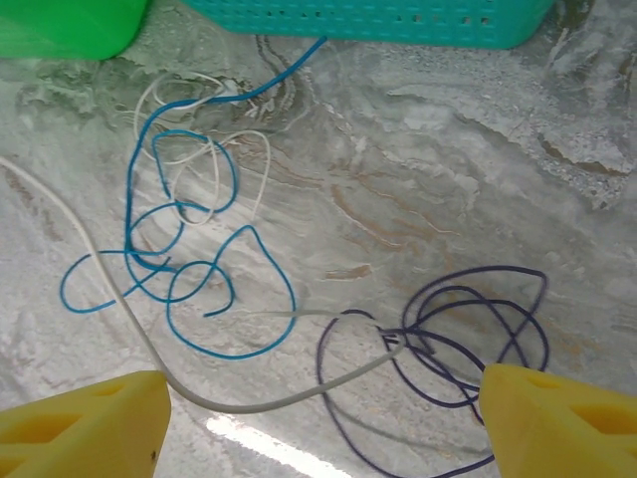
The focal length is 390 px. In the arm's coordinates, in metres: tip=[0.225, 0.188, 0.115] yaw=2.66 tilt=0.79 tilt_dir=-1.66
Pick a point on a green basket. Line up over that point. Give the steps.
Green basket: at (63, 29)
Where the gripper would land: (399, 367)
Offset right in the picture ≈ -0.194 m
Offset up in the picture ≈ 0.214 m
Picture right, in the arm's axes = (cos(yaw), sin(yaw)) = (cos(2.66), sin(2.66)) = (-0.886, 0.463)
Picture up, in the arm's axes = (-sin(yaw), cos(yaw)) = (-0.463, -0.886)
Move = offset right · picture right + offset up · picture up = -0.194 · (-0.886, 0.463) + 0.214 · (-0.463, -0.886) = (0.073, -0.279) m
New position = tip + move = (0.225, 0.188) + (0.073, -0.279) = (0.298, -0.091) m
Distance to move = √(0.073² + (-0.279)²) = 0.288 m
Lined up before moving (within 0.02 m)? 0.288 ≥ 0.02, so no
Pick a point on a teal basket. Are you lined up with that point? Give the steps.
Teal basket: at (476, 24)
Where the gripper would land: (399, 367)
Offset right in the picture ≈ 0.051 m
Offset up in the picture ≈ 0.148 m
Picture right, in the arm's axes = (cos(yaw), sin(yaw)) = (cos(2.66), sin(2.66)) = (-0.886, 0.463)
Picture up, in the arm's axes = (-sin(yaw), cos(yaw)) = (-0.463, -0.886)
Move = offset right · picture right + offset up · picture up = 0.051 · (-0.886, 0.463) + 0.148 · (-0.463, -0.886) = (-0.114, -0.108) m
New position = tip + move = (0.225, 0.188) + (-0.114, -0.108) = (0.111, 0.080) m
Distance to move = √((-0.114)² + (-0.108)²) = 0.157 m
Lined up (within 0.02 m)? 0.157 ≥ 0.02, so no
